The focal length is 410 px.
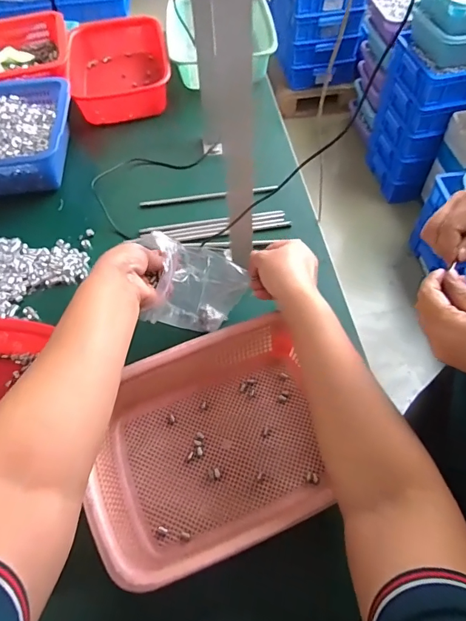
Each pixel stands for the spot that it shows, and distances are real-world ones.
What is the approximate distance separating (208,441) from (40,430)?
0.763 feet

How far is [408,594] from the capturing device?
241mm

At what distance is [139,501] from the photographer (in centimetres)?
45.9

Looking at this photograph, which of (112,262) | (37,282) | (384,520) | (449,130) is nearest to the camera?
(384,520)

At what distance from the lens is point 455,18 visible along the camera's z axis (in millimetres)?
1264

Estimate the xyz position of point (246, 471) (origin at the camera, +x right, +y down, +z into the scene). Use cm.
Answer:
(1.5, 18.6, 47.5)

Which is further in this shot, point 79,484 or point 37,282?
point 37,282

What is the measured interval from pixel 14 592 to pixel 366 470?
0.25 meters

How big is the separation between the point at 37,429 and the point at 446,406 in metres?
0.62

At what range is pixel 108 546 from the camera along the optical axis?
376mm

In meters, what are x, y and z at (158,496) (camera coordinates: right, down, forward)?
(-0.084, 0.210, 0.465)

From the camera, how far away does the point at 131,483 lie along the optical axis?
1.535 ft

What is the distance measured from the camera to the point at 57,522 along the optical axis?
28.2 centimetres

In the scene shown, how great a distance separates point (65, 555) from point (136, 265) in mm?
276

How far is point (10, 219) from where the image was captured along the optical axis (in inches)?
28.65

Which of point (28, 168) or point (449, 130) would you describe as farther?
point (449, 130)

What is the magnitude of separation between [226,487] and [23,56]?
39.08 inches

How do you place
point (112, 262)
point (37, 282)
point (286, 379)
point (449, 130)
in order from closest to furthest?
point (112, 262) < point (286, 379) < point (37, 282) < point (449, 130)

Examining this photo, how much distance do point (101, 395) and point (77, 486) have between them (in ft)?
0.24

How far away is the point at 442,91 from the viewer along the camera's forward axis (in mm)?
1399

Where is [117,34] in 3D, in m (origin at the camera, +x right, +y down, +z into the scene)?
(-0.274, -0.654, 0.977)

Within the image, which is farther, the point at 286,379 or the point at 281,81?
the point at 281,81

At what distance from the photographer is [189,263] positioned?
1.779 ft
